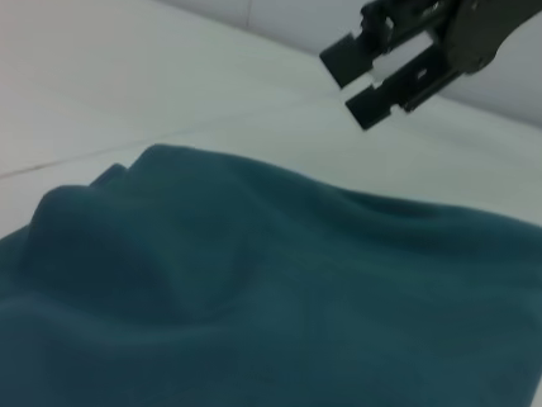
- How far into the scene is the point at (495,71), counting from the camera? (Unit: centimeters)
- approximately 78.0 centimetres
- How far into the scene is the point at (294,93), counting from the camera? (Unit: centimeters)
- approximately 71.5 centimetres
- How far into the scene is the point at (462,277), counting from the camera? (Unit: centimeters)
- approximately 40.3 centimetres
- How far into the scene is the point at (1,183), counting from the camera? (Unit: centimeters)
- approximately 43.2 centimetres
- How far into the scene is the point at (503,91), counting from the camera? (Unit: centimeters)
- approximately 77.9 centimetres
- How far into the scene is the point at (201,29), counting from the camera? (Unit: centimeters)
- approximately 88.6 centimetres
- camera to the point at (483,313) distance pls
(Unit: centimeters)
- approximately 37.3 centimetres
